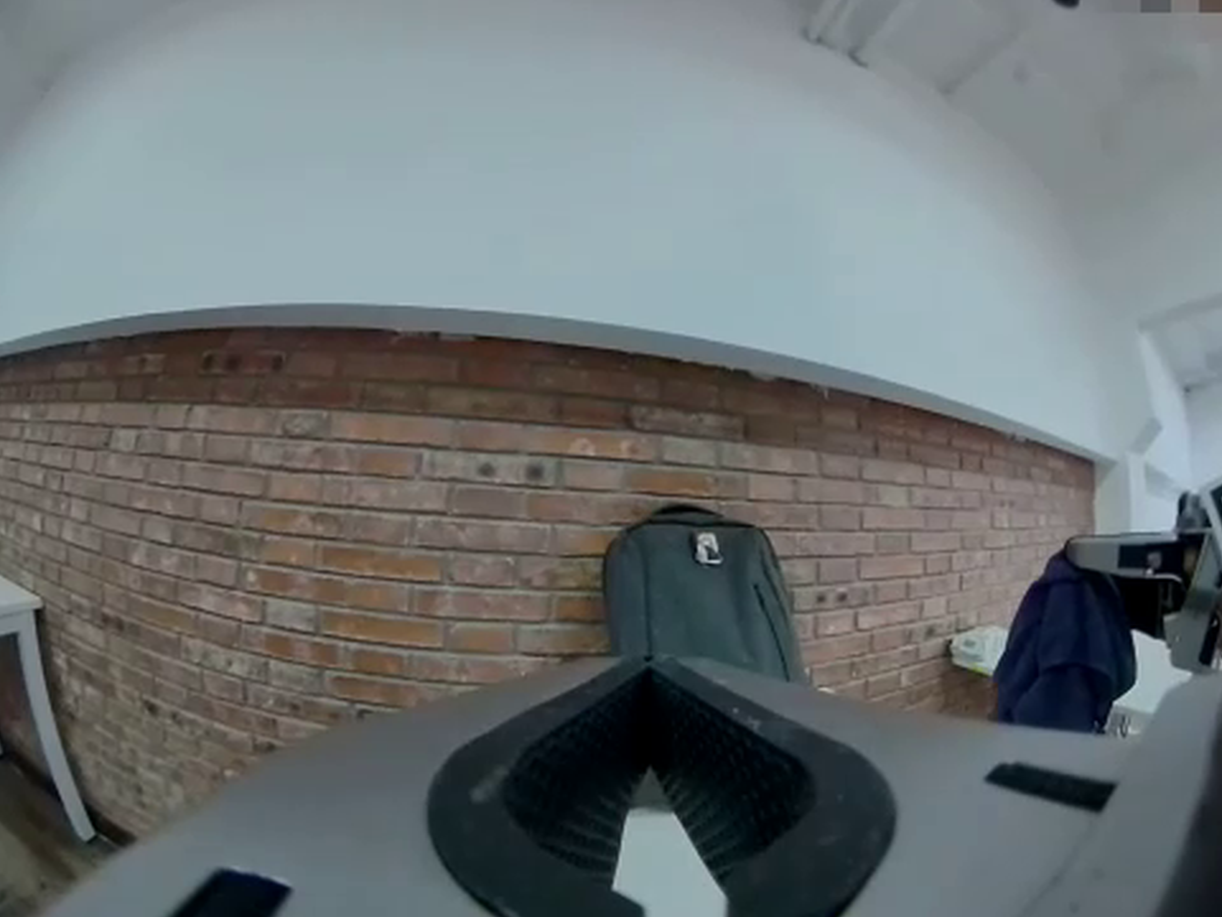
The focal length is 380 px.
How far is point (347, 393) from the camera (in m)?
0.587
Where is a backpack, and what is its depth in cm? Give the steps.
Pixel: (691, 582)
Endpoints: (605, 571), (789, 601)
Size in the image = √((789 − 605)² + (601 − 571)²) = 186 px
Actual size ≈ 27.9 cm
Distance from the camera = focal length × actual size / size in the image = 380 × 27.9 / 186 = 57.0 cm
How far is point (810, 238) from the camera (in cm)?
65.4
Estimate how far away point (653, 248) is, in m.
0.577
